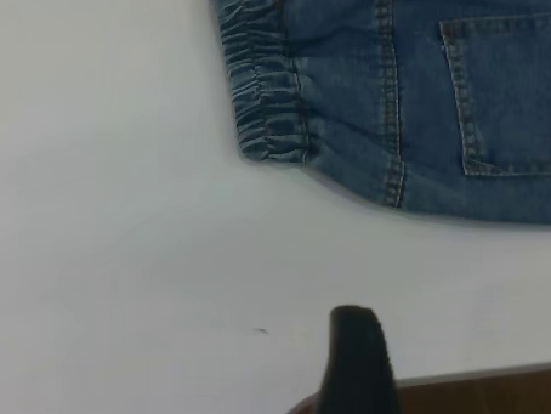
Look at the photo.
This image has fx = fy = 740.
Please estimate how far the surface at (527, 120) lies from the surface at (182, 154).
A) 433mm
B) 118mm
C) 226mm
C) 226mm
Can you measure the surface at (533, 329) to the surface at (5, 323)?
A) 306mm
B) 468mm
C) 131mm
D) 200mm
A) 306mm
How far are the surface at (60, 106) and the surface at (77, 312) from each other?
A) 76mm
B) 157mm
B) 157mm
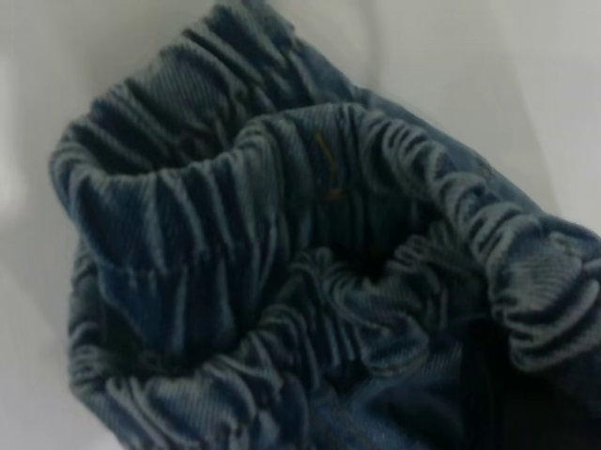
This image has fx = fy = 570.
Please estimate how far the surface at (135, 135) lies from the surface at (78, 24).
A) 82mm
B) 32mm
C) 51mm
B) 32mm
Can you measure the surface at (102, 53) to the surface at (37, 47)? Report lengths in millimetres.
15mm
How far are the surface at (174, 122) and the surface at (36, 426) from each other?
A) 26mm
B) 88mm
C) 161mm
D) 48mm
B) 88mm
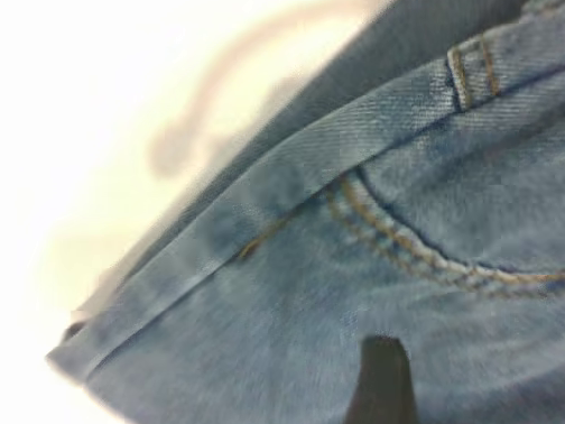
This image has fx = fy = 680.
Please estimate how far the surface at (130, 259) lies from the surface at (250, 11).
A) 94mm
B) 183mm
A) 94mm
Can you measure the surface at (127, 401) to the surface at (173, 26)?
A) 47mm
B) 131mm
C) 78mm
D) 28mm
B) 131mm
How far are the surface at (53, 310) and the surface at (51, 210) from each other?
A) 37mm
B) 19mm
A) 37mm
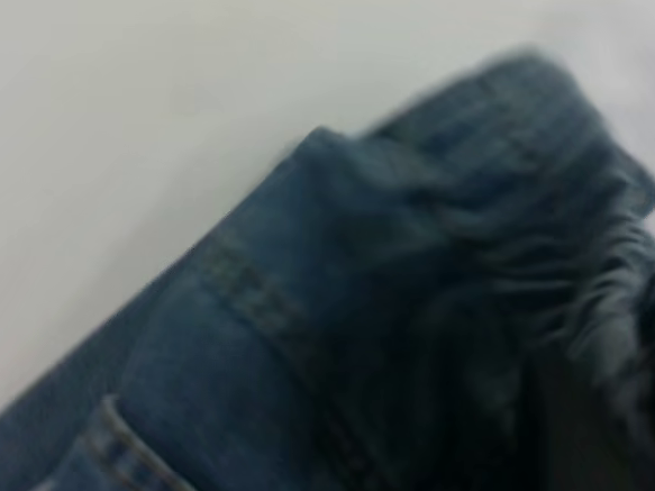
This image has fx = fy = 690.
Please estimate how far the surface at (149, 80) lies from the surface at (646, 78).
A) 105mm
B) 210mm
B) 210mm
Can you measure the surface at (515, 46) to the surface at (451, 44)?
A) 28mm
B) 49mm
A) 28mm
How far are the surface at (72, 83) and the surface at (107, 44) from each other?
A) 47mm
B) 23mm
B) 23mm
